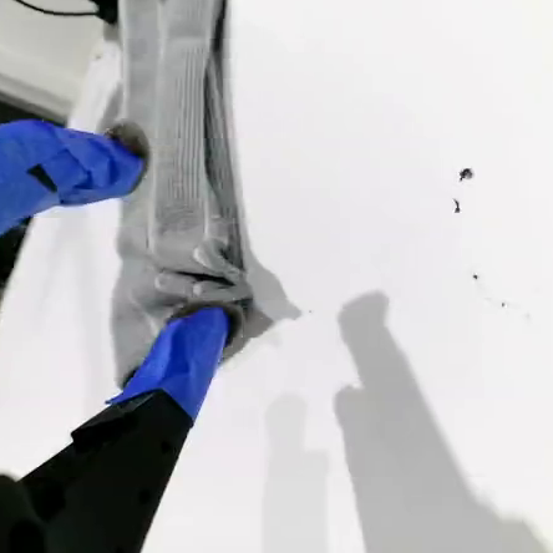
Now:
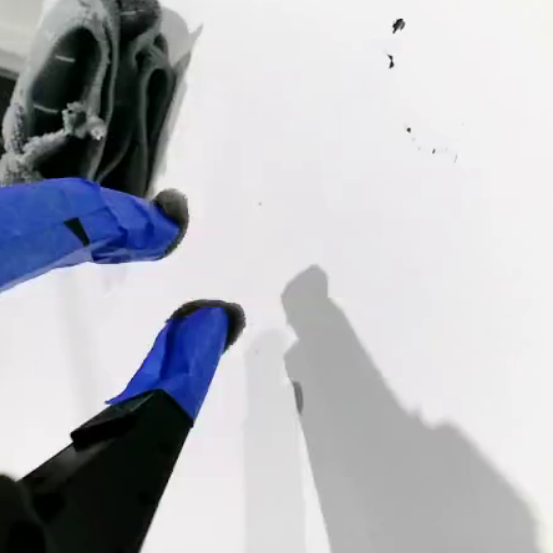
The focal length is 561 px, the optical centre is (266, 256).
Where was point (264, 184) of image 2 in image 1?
[316, 295]
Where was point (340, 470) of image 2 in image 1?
out of view
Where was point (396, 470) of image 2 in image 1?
out of view
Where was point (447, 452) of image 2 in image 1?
out of view
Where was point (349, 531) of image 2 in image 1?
out of view
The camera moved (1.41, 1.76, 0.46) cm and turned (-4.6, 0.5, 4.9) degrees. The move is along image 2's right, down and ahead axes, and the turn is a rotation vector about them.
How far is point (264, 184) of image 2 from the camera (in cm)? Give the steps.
Match in image 1: (316, 295)
Lens distortion: small
With the camera's turn undone = (316, 295) rotated by (4.6, -0.5, -4.9) degrees = (312, 246)
Disparity in y = 246 - 184 = 62 px
Pixels from centre = 246 - 256 = -10 px
Depth = (focal length · move down - pixels from centre · move ahead) / disparity = (561 · 1.76 - (-10) · 0.46) / 62 = (987.36 - (-4.6)) / 62 = 991.96 / 62 = 16.0 cm
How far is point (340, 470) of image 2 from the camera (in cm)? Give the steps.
Match in image 1: out of view, so can't triangulate
Estimated depth ≈ 12.4 cm
